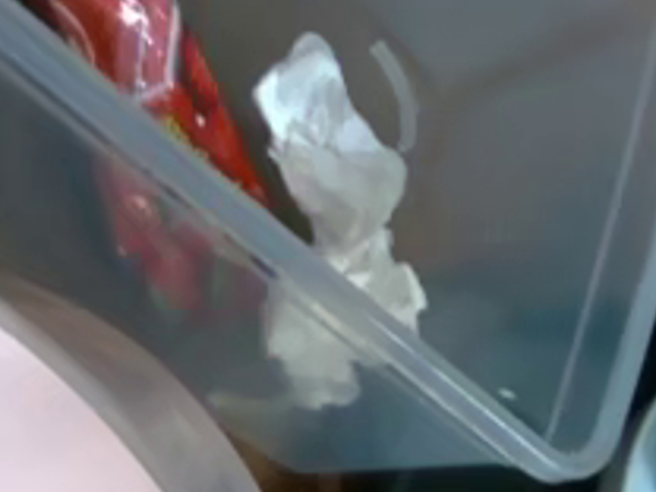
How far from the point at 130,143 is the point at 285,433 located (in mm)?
124

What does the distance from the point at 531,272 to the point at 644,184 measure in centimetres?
3.7

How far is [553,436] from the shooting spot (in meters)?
0.233

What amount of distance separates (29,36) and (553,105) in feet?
0.659

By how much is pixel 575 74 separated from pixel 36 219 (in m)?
0.184

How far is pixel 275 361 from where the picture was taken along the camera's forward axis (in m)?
0.229

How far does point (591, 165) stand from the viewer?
0.296 m

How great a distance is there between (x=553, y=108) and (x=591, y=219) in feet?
0.197

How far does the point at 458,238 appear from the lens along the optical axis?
1.048 feet

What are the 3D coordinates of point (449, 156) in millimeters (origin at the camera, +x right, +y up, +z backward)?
(41, 30, -357)

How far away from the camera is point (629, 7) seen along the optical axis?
324 millimetres

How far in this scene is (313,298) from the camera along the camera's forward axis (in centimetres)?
18.6

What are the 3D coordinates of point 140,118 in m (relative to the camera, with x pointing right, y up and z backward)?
(-0.031, 0.021, -0.173)

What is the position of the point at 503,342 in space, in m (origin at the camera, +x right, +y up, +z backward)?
(0.046, -0.026, -0.270)

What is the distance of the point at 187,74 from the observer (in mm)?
289

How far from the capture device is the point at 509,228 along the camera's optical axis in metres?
0.302

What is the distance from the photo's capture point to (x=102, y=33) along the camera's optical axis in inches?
10.96
